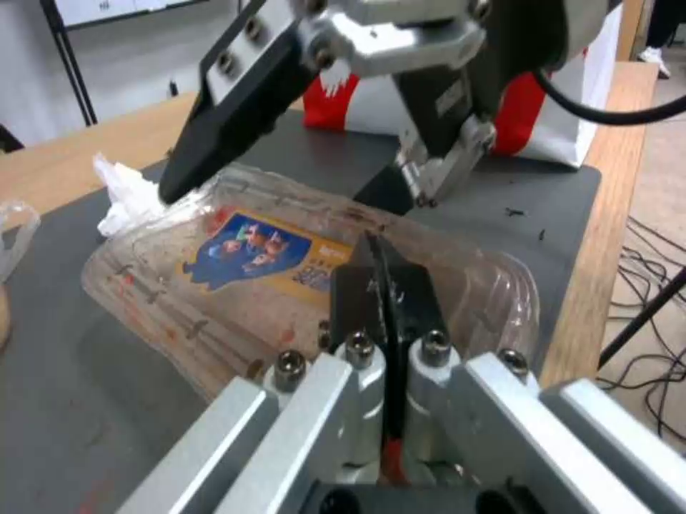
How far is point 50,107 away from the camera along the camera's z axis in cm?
220.6

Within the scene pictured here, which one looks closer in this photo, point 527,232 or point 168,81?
point 527,232

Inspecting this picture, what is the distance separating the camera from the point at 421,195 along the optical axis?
16.2cm

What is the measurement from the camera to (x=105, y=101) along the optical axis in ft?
7.921

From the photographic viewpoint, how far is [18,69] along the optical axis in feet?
6.763

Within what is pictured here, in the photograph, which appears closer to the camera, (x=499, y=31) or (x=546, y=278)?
(x=499, y=31)

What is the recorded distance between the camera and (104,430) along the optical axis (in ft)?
0.518

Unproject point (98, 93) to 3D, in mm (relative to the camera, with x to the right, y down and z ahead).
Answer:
(-1678, -852, 2370)

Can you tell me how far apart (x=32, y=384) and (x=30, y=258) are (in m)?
0.130

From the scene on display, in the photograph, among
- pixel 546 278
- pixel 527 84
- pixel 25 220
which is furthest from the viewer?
pixel 25 220

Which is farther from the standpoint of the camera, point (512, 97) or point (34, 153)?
point (34, 153)

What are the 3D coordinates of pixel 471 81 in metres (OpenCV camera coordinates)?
(0.047, -0.048, 0.125)

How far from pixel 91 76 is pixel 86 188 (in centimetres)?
256.2

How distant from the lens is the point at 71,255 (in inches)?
10.44

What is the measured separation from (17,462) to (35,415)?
2.0cm

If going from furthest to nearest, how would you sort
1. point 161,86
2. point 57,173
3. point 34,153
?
point 161,86
point 34,153
point 57,173

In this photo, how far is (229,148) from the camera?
0.393 feet

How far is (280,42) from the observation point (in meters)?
0.103

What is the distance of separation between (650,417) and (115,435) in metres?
1.253

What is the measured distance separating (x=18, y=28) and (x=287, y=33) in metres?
2.820

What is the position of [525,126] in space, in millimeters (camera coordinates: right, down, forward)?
(144, -77, 269)

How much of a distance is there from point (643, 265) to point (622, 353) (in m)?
0.399

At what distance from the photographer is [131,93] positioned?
2.522m
